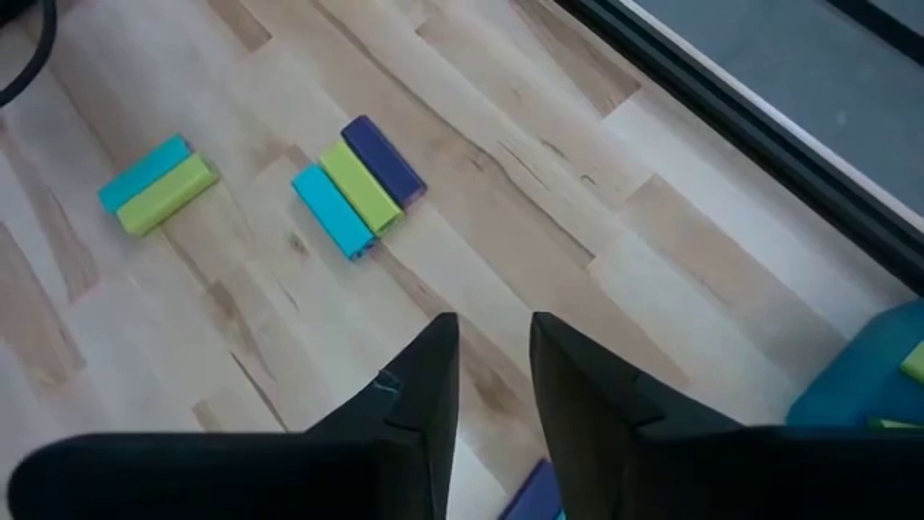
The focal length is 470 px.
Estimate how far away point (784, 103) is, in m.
1.206
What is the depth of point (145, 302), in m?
0.346
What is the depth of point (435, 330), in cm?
9.4
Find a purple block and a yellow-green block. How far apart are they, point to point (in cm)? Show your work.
Purple block: at (393, 172), depth ≈ 33.5 cm
Yellow-green block: at (191, 178), depth ≈ 35.3 cm
Difference in the image plane ≈ 15.6 cm
Depth difference = 35.3 - 33.5 = 1.8 cm
Straight-line distance = sqrt(difference in the image plane^2 + depth difference^2) = sqrt(15.6^2 + 1.8^2) = 15.7 cm
